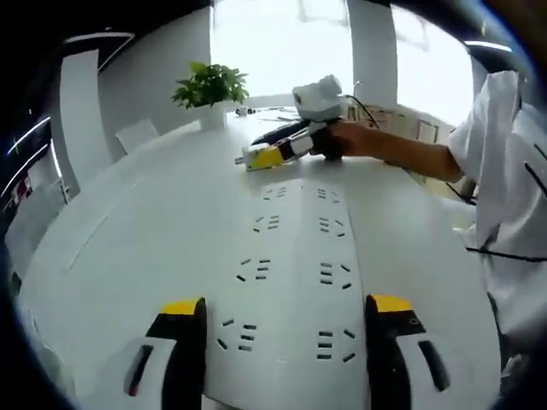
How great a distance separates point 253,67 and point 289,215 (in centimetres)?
237.4

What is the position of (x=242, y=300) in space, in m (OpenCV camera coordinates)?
(-0.024, 0.052, 0.098)

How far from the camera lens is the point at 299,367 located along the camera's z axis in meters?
0.066

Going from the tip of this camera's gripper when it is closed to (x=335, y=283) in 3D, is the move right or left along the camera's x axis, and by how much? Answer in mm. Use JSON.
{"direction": "right", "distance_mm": 37}

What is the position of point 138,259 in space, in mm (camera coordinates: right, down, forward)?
(-167, 53, 156)

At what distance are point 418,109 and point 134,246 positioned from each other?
2.480m

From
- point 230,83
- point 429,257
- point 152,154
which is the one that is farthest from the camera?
point 230,83

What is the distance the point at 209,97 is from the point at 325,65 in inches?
74.38

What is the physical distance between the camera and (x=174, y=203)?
0.795ft

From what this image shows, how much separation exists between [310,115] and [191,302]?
0.300 m

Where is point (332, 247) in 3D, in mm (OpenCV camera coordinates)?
(38, 26, 131)

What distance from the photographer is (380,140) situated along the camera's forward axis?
0.918 ft

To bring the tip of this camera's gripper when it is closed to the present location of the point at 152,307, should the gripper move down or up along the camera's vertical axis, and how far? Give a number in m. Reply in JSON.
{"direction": "down", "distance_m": 0.033}

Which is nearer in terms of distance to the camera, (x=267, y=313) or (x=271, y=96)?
(x=267, y=313)

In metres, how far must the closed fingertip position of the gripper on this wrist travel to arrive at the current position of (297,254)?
0.025

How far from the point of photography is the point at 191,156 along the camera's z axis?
421 millimetres

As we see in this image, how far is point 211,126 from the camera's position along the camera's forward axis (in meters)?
0.735

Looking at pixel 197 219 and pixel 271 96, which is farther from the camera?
pixel 271 96

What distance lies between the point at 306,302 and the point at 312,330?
17 millimetres

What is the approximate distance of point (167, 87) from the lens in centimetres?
168.5

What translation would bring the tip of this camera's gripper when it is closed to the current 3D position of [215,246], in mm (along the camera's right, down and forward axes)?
(-65, -17, 50)

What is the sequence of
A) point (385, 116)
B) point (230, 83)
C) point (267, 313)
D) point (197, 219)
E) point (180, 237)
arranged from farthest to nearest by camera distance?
point (385, 116) > point (230, 83) > point (197, 219) > point (180, 237) > point (267, 313)

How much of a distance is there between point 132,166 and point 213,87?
0.474 m

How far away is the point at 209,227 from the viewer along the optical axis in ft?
0.646

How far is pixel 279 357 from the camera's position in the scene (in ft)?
0.232

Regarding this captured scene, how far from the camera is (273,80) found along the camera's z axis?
1.787 metres

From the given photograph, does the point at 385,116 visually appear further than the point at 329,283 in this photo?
Yes
